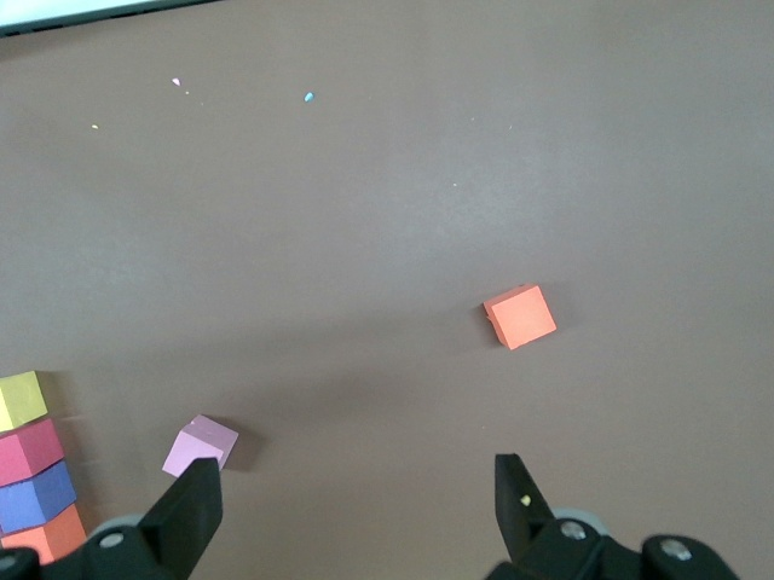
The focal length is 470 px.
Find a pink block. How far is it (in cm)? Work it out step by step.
Location: (202, 438)
Edges: (175, 439), (224, 463)
Span in pixels = √((224 − 175)² + (463 − 439)²) = 55 px
Physical span ≈ 6.9 cm
Distance = focal length × physical span ÷ span in pixels = 470 × 6.9 ÷ 55 = 59.0 cm
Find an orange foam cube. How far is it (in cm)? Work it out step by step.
Location: (520, 317)
Edges: (495, 327), (545, 304)
Span in pixels = √((545 − 495)² + (327 − 304)²) = 55 px
Physical span ≈ 6.6 cm
Distance = focal length × physical span ÷ span in pixels = 470 × 6.6 ÷ 55 = 56.4 cm
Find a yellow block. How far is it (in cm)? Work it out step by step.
Location: (22, 405)
Edges: (13, 376), (24, 423)
Span in pixels = √((24 − 13)² + (423 − 376)²) = 48 px
Physical span ≈ 6.4 cm
Distance = focal length × physical span ÷ span in pixels = 470 × 6.4 ÷ 48 = 62.7 cm
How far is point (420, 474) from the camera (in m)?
0.65
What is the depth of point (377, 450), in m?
0.64
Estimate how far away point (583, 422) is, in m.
0.63
